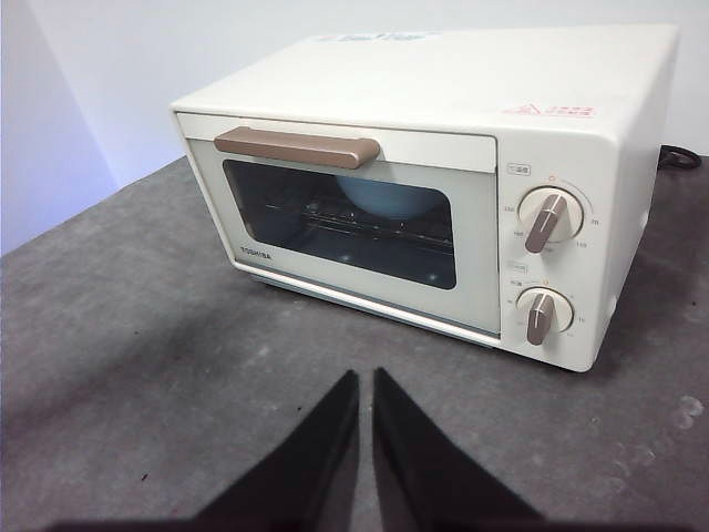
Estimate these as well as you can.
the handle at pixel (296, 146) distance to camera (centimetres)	34.4
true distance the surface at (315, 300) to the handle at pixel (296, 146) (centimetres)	20.1
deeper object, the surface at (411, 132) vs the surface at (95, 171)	surface at (95, 171)
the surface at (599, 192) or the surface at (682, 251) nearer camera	surface at (599, 192)
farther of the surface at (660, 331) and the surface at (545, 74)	surface at (660, 331)
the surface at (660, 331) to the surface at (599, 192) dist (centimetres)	19.8
